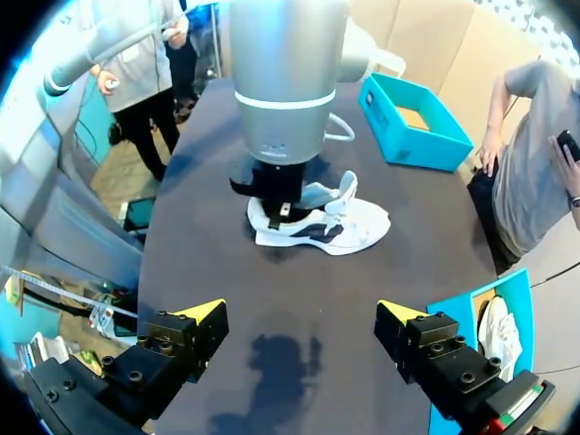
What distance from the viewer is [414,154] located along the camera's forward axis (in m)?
0.508

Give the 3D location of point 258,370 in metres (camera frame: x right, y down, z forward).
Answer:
(-0.063, 0.278, 0.304)

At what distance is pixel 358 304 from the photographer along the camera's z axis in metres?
0.368

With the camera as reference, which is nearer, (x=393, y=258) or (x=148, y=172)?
(x=393, y=258)

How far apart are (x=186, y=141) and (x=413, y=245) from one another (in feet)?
2.338

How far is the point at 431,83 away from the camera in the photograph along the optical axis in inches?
63.33

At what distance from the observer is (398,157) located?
0.525m

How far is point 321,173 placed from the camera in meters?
0.518

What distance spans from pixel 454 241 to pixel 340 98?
657 millimetres

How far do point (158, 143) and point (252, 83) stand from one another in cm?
202.8

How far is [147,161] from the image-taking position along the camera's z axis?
3.880 feet

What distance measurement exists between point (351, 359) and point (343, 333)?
57 millimetres

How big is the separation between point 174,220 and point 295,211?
298mm

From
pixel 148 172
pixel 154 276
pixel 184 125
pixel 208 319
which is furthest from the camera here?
pixel 184 125

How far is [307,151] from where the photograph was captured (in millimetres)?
209

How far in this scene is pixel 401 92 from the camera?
0.656m

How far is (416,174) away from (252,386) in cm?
68.4

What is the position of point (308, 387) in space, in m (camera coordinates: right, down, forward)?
(0.029, 0.311, 0.289)

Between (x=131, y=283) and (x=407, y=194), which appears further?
(x=131, y=283)

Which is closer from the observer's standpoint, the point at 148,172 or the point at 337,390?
the point at 337,390

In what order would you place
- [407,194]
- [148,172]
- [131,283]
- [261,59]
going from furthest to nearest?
[148,172] → [131,283] → [407,194] → [261,59]

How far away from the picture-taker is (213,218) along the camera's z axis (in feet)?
1.476

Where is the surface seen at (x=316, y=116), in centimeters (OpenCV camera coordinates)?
(2.3, -9.3, 17.4)
